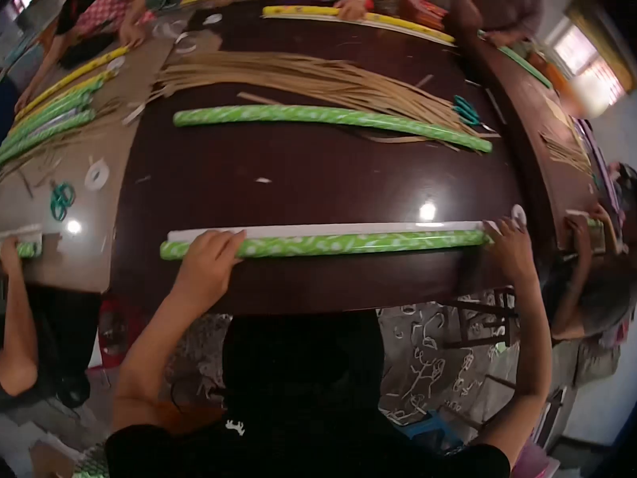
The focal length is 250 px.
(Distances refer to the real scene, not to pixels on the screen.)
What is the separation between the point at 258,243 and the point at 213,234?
6.4 centimetres

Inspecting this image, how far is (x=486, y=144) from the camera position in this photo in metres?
0.47

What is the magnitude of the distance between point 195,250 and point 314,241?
0.17 m

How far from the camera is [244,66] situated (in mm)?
413

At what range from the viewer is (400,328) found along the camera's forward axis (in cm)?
113.0

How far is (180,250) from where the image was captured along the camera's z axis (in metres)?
0.32

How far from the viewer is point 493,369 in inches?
45.41

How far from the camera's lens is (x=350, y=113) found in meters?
0.41

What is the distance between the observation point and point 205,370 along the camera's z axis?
2.978 feet

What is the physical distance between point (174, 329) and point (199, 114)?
0.37 metres

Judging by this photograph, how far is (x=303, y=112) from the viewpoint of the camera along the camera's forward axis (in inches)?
15.46

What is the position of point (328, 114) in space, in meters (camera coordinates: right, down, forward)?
(0.022, -0.225, 0.404)

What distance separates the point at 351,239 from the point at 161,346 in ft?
1.02

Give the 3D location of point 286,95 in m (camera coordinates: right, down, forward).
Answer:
(-0.070, -0.347, 0.515)

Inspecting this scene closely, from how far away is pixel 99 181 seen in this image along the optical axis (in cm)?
32.9

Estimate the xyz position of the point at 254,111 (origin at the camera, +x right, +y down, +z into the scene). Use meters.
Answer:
(-0.109, -0.228, 0.384)

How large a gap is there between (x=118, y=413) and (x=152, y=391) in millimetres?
75
